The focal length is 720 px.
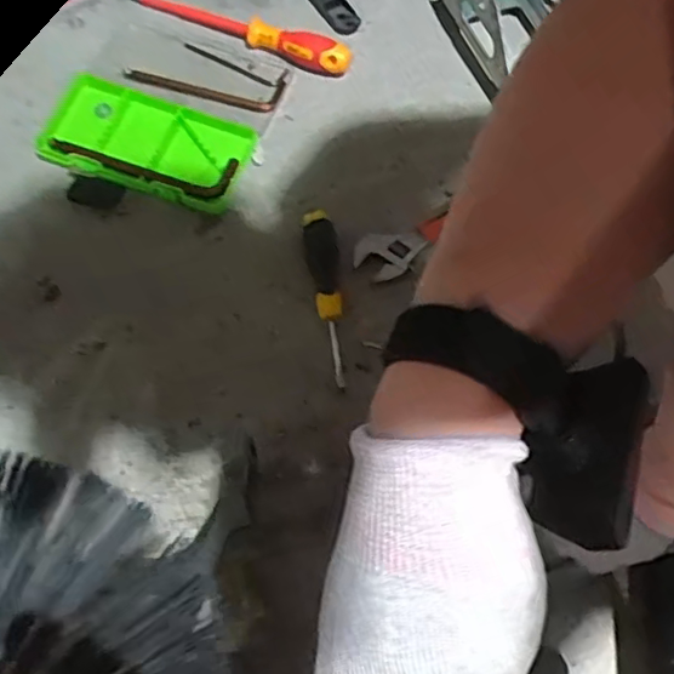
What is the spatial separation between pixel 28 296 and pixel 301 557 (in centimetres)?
31.7

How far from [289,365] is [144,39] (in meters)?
0.40

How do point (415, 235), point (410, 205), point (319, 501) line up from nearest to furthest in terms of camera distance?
point (319, 501) → point (415, 235) → point (410, 205)

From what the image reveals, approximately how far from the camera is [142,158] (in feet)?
2.19

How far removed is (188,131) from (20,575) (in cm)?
50.2

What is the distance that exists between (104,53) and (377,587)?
660 millimetres

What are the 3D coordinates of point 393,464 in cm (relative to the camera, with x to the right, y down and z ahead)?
(1.8, 4.0, 22.9)

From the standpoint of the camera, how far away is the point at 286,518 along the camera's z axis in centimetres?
54.7

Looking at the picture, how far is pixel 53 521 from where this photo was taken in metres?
0.29

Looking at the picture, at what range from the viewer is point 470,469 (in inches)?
8.86

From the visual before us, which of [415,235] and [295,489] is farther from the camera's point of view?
[415,235]

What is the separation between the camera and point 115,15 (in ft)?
2.50

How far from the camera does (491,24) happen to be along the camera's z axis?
689mm

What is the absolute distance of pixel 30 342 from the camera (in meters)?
0.60

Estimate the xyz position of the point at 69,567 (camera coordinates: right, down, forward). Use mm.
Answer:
(-103, 89, 283)

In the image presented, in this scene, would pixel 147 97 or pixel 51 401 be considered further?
pixel 147 97

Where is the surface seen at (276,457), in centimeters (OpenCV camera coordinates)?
(-4.8, 9.7, 58.6)

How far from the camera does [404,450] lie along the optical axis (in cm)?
22.8

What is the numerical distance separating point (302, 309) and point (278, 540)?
0.20 m

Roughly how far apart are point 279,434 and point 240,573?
113mm

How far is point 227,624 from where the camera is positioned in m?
0.52

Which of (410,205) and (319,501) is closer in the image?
(319,501)

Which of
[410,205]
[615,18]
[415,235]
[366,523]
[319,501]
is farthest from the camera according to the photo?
[410,205]
